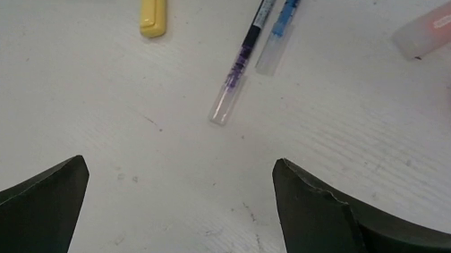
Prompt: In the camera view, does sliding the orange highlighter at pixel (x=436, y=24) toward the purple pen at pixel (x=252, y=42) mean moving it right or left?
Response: left

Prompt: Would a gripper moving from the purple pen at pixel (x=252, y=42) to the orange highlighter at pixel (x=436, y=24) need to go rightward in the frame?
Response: yes

